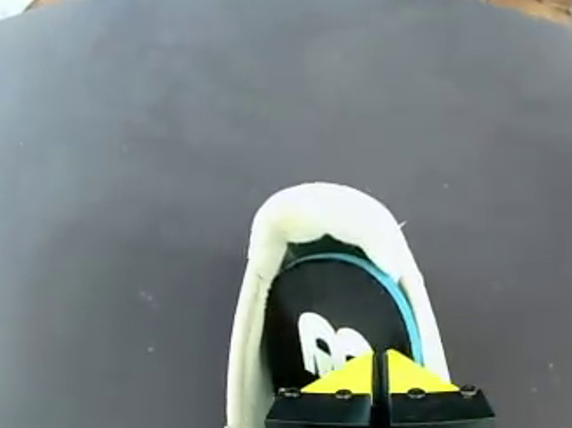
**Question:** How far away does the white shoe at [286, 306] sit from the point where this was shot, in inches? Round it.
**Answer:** 5 in.

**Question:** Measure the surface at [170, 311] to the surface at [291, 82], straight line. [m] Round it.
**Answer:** 0.19 m.

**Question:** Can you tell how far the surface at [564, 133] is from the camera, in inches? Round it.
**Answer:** 9 in.

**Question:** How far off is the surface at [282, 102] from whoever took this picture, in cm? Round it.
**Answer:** 27 cm.

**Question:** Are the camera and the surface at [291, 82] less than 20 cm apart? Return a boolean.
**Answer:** False

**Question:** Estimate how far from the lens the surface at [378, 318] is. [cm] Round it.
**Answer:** 11 cm.

